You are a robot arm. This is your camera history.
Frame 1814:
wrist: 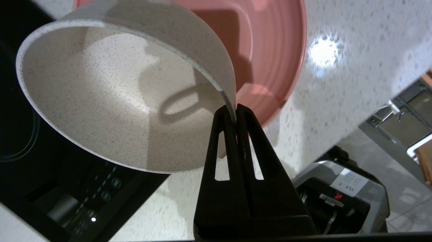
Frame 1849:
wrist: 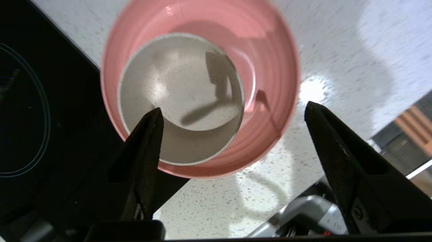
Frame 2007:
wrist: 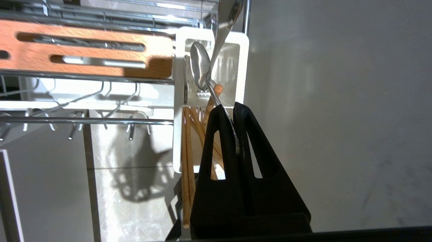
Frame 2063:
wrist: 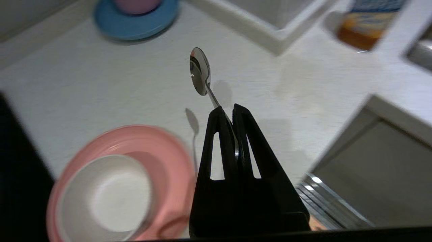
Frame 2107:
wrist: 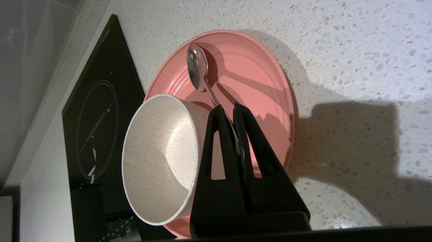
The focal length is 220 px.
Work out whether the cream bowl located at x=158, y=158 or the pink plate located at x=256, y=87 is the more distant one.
the cream bowl
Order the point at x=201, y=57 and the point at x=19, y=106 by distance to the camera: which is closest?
the point at x=201, y=57
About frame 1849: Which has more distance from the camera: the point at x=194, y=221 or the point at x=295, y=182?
the point at x=194, y=221
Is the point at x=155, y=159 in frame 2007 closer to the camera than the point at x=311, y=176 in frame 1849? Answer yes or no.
no
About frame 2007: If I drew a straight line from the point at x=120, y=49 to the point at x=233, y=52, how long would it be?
113 millimeters
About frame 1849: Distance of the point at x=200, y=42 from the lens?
200 millimeters
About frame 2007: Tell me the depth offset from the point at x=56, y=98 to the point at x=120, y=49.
-319 millimeters
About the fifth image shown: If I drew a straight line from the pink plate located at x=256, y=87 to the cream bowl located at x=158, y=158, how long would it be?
130 millimeters
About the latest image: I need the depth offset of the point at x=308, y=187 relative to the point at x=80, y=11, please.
-322 millimeters
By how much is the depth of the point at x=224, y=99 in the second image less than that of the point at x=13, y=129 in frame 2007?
171 millimeters
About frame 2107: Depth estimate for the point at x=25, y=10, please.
441 millimeters
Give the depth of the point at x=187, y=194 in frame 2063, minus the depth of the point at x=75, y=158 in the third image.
-335 millimeters
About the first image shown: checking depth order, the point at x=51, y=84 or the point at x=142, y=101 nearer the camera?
the point at x=51, y=84
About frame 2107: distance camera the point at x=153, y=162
237 millimeters
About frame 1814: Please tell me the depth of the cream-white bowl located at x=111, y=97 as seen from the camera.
169 millimeters
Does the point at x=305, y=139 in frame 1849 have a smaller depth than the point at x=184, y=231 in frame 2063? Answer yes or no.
yes
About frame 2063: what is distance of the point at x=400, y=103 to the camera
350 millimeters
